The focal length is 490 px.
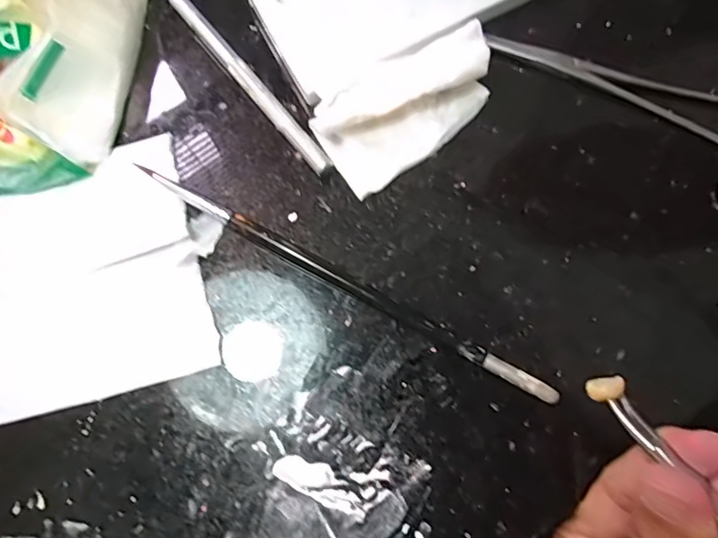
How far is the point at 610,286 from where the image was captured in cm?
19.8

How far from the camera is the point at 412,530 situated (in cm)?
17.7

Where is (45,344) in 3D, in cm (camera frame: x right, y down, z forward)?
(-12.6, 3.0, 19.1)

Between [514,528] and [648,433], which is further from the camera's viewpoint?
[514,528]

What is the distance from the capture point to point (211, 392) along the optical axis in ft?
0.614

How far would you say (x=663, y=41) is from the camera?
0.224 m

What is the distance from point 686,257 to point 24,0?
281mm

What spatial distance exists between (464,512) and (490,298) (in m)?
0.078

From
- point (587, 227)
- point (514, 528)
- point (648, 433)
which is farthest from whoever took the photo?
point (587, 227)

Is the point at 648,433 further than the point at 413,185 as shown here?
No

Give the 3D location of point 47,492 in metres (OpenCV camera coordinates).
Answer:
(-0.116, 0.083, 0.179)

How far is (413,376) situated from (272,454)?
0.060 m

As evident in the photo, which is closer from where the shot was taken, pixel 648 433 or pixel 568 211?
pixel 648 433

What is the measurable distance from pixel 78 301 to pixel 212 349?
0.061 meters

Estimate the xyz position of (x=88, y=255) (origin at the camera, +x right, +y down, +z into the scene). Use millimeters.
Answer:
(-113, -6, 199)

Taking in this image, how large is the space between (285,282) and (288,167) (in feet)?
0.166

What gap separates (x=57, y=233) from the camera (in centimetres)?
20.1

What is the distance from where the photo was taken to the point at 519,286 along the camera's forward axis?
19.8cm

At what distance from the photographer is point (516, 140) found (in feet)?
0.694

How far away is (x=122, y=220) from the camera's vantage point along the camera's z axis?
0.659 ft

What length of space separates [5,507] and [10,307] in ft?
0.246

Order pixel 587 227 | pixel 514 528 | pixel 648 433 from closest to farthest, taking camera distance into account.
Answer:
1. pixel 648 433
2. pixel 514 528
3. pixel 587 227

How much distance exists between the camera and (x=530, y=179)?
0.209 meters
